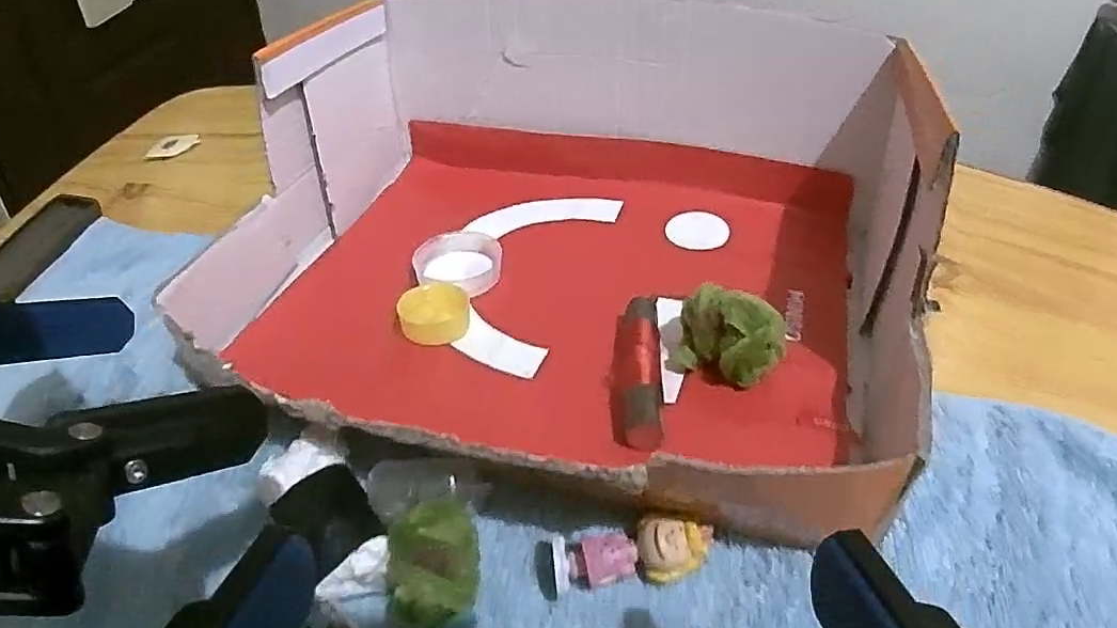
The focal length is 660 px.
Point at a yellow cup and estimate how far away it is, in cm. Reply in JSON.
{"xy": [430, 311], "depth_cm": 27.1}
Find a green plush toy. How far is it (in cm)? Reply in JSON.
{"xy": [733, 330], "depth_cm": 23.4}
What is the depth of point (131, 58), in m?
1.119
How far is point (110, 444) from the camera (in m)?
0.106
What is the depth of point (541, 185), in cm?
36.4
